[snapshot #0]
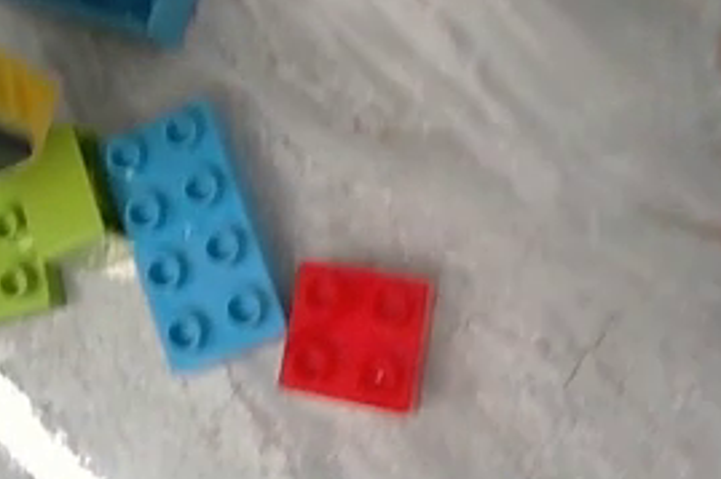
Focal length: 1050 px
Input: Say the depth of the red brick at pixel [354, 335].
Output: 24.8 cm
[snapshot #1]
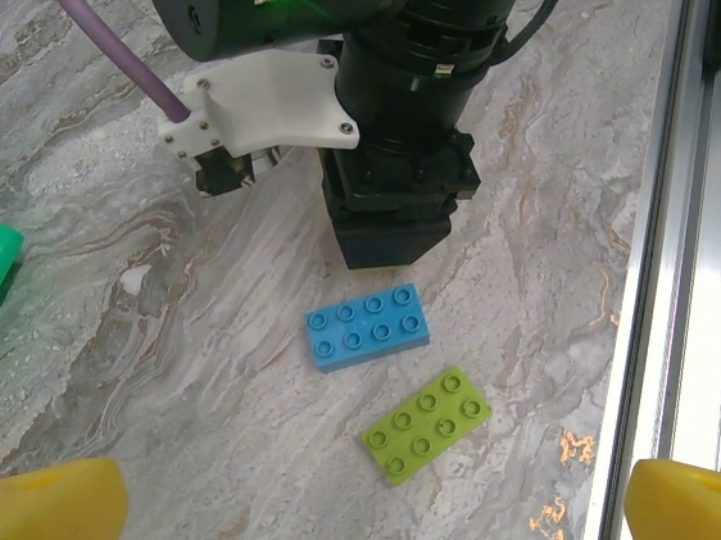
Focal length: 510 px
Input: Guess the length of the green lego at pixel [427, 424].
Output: 6.5 cm
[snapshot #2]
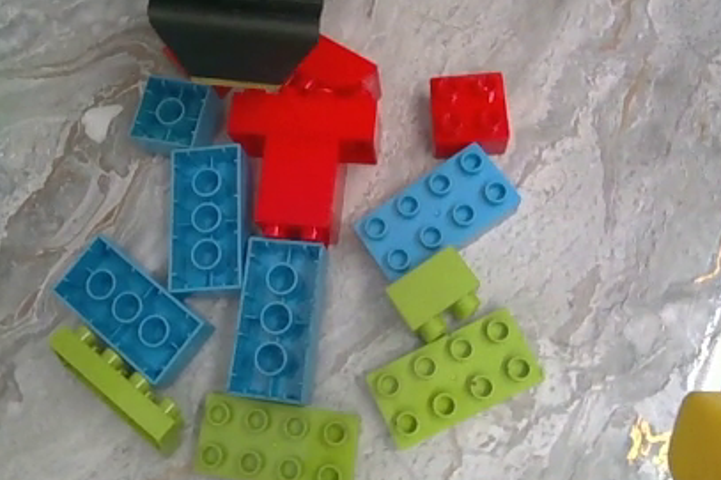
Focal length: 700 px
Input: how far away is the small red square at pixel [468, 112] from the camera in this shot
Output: 29.9 cm
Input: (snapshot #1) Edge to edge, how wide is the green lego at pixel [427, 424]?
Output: 3.1 cm
